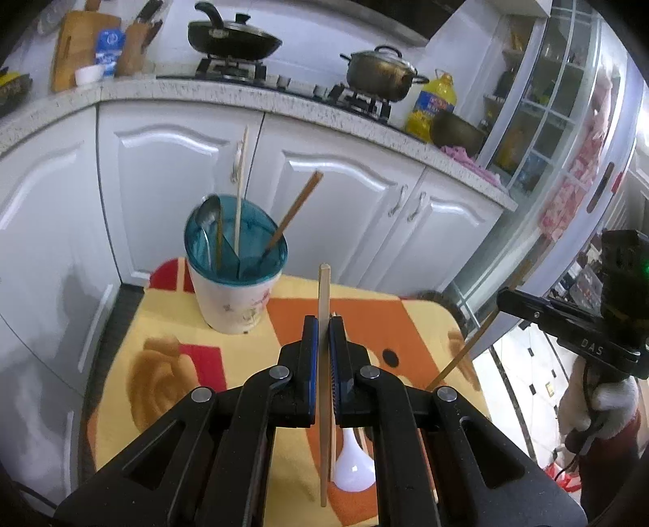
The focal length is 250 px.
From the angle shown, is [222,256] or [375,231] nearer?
[222,256]

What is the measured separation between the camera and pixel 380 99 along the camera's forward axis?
656 mm

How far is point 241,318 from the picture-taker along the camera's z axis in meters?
0.29

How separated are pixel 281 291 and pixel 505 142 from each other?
1.14 metres

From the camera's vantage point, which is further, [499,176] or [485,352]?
[485,352]

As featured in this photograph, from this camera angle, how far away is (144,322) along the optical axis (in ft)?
0.89

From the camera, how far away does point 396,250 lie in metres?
0.82

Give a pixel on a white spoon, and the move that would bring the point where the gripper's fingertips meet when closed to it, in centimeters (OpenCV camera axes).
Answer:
(352, 466), offset (3.7, 20.0, 8.8)

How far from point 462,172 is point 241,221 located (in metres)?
0.63

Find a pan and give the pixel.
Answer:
(231, 41)

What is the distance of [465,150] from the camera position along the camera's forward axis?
74.3 centimetres

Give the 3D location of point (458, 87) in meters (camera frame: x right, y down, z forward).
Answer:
(0.701, -0.903, 0.882)

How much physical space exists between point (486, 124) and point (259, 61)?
3.719 ft

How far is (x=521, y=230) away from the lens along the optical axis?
0.73 metres

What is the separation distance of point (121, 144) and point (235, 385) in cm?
61.9

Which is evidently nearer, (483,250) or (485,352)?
(483,250)

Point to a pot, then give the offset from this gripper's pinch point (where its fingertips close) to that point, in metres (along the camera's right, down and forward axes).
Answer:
(377, 77), offset (0.178, -0.619, 0.472)

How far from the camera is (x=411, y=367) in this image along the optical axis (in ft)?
1.19

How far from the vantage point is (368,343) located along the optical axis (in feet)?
1.24

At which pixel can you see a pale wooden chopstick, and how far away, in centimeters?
(323, 292), 13.1 centimeters

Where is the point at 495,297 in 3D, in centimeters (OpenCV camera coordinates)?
(89.7, 16.8, 105.4)

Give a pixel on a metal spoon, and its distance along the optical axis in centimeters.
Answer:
[207, 215], 26.7 centimeters
